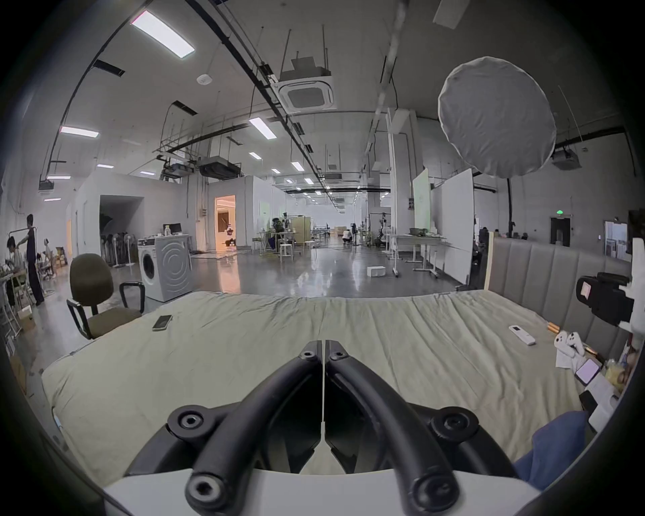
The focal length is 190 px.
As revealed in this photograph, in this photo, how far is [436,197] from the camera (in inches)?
137.60

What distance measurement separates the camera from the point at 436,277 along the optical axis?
3082 mm

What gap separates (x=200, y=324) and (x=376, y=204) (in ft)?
23.76

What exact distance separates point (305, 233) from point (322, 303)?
6.11m

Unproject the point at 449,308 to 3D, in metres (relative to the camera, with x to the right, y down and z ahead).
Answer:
(0.618, 0.245, 0.784)

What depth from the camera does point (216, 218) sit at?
6805 mm

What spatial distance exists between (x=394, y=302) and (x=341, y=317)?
327 millimetres

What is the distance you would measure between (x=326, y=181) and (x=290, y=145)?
6.794 feet

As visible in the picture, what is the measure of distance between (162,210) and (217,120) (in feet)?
12.31

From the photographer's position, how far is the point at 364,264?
173.35 inches

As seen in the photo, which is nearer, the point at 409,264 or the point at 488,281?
the point at 488,281

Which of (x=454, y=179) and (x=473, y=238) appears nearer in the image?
(x=473, y=238)

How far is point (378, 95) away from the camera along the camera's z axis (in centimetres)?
393.1

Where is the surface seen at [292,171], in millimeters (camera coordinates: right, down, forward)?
(-1309, -3799, 7749)

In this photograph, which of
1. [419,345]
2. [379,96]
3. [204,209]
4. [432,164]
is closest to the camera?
[419,345]

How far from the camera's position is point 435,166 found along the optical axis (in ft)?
18.28

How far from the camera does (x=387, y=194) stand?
699.1 centimetres

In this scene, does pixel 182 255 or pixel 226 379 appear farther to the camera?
pixel 182 255

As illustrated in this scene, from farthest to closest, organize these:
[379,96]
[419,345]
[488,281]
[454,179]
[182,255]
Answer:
[379,96], [454,179], [182,255], [488,281], [419,345]

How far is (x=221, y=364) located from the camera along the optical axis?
457mm

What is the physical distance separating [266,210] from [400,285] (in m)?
6.35

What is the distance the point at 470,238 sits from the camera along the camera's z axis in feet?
7.31

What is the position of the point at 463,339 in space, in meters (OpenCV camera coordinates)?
(0.503, 0.289, 0.526)
